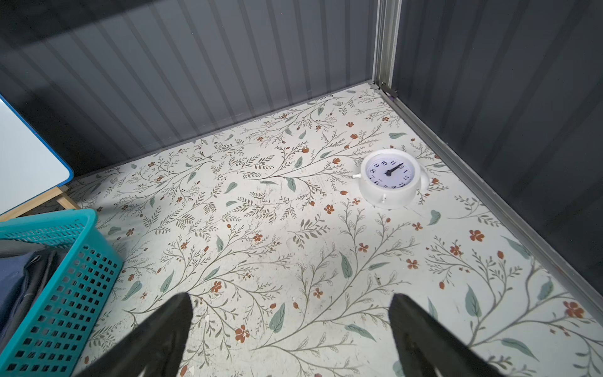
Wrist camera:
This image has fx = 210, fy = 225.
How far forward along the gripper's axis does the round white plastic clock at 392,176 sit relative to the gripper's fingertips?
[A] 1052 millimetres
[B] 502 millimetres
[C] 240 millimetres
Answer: [C]
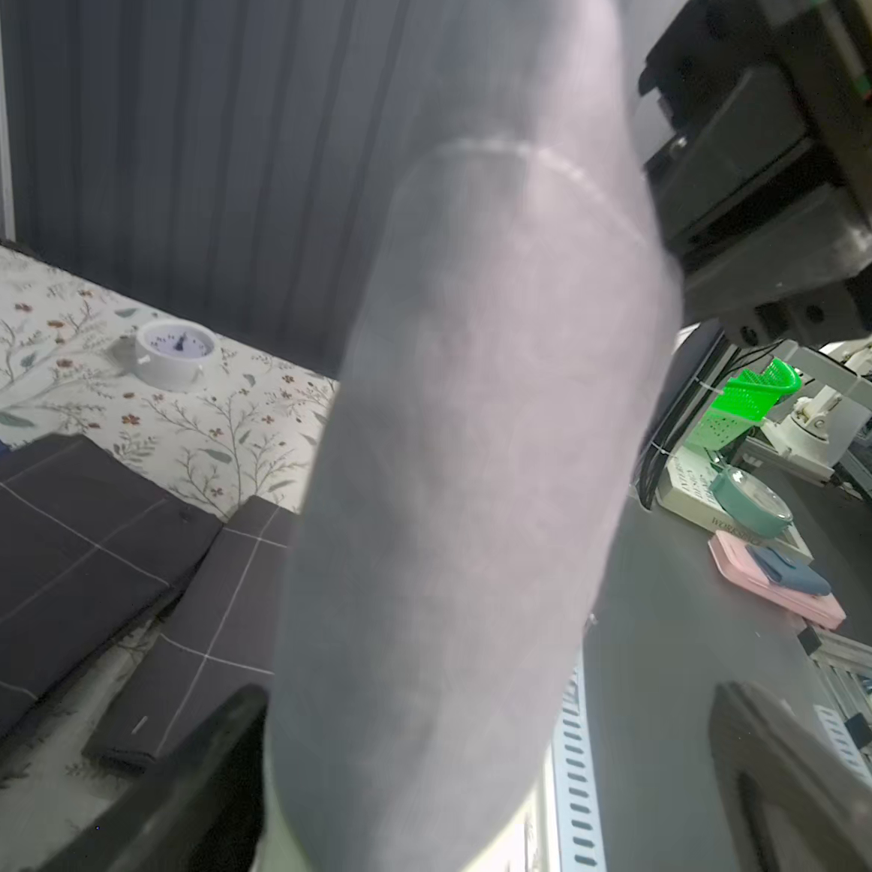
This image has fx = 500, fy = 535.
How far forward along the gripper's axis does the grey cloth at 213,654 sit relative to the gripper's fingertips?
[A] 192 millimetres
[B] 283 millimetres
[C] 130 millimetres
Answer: [A]
